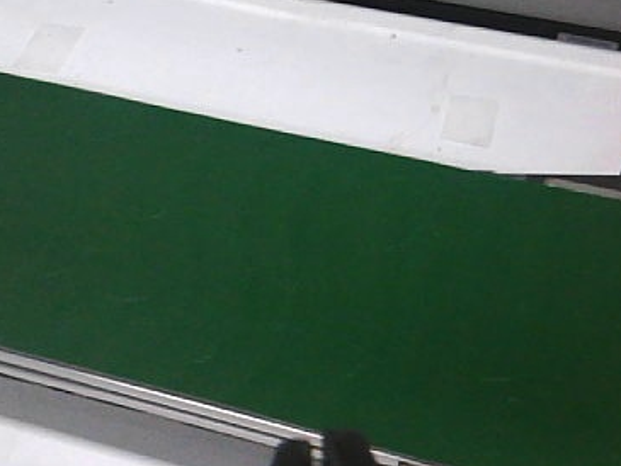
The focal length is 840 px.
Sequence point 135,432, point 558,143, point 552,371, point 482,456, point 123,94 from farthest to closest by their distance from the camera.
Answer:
point 123,94 → point 558,143 → point 135,432 → point 552,371 → point 482,456

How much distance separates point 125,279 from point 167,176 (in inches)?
2.36

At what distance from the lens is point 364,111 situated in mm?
521

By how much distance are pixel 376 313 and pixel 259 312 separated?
4.9 cm

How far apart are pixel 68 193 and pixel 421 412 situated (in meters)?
0.19

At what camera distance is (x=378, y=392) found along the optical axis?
32.2 centimetres

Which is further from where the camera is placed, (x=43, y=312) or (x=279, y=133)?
(x=279, y=133)

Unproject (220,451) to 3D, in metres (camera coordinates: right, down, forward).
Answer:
(-0.042, 0.101, 0.383)

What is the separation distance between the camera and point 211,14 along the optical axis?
584 millimetres

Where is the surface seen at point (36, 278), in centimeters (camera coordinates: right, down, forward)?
(-11.7, 1.9, 35.9)

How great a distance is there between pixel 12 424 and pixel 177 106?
225mm

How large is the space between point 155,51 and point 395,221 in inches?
10.31

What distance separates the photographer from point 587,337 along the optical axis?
0.34m

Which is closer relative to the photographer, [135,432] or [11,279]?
[11,279]

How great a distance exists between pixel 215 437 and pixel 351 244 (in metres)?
0.11

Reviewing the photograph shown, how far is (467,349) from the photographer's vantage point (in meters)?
0.33

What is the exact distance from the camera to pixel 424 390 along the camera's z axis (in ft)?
1.06

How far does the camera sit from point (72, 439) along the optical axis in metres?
0.39

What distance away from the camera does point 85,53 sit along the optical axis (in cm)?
56.5

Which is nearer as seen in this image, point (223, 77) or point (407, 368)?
point (407, 368)

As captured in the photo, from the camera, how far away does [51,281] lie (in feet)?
1.17

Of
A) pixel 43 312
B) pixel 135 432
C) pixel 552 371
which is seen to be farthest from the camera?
pixel 135 432

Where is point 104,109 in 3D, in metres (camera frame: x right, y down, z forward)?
(-0.102, -0.061, 0.421)
